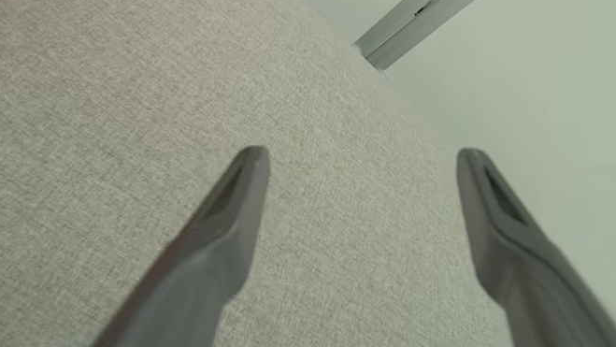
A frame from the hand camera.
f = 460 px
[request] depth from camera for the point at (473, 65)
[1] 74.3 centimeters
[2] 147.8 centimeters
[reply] [1]
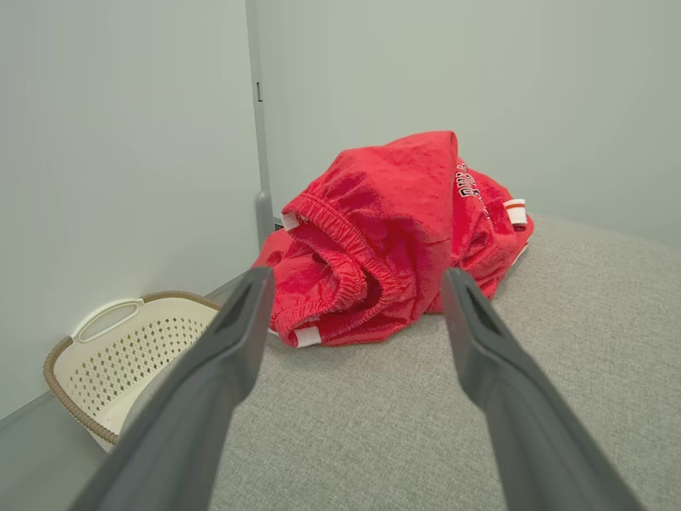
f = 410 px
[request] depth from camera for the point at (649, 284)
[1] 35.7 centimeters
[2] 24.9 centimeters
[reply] [1]
